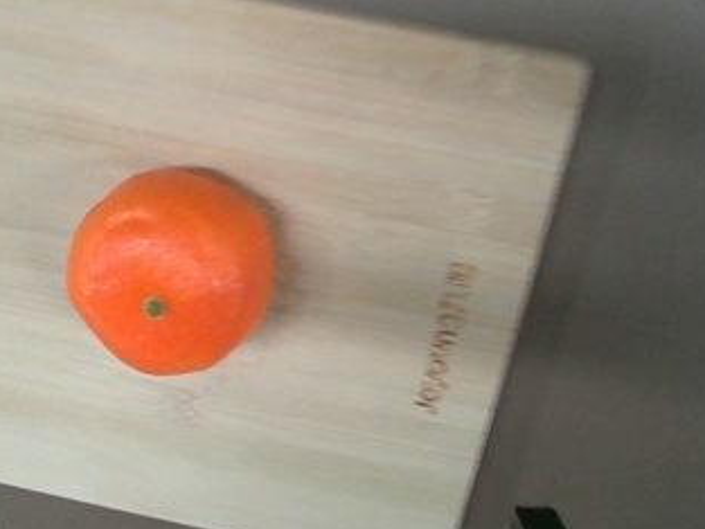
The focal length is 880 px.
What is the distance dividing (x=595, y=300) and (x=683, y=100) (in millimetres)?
87

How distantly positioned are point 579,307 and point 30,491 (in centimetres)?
27.0

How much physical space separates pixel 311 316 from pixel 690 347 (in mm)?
157

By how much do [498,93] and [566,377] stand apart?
0.129 m

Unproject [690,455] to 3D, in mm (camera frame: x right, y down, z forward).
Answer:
(146, 82, 388)

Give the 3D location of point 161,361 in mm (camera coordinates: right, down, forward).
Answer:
(-69, 35, 313)

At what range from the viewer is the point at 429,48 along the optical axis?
31.8 cm

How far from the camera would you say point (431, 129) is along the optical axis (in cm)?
32.9

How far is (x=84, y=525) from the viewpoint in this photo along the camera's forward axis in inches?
16.66

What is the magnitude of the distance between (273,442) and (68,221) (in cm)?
13.1

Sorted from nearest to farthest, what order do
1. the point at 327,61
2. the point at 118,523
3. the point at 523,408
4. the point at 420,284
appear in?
the point at 327,61 → the point at 420,284 → the point at 523,408 → the point at 118,523

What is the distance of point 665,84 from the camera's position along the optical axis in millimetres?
327

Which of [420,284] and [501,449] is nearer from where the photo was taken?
[420,284]

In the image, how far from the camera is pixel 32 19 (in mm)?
321

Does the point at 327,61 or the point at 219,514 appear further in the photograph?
the point at 219,514

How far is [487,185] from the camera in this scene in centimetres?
33.6

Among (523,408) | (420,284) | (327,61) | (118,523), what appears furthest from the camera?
(118,523)

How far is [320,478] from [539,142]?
17.6 centimetres

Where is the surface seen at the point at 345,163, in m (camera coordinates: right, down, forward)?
(-0.003, -0.039, 0.336)

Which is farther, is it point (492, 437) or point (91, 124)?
point (492, 437)

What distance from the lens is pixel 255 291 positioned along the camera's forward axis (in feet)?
1.042

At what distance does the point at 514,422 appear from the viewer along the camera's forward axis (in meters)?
0.387

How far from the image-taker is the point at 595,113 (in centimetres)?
33.3
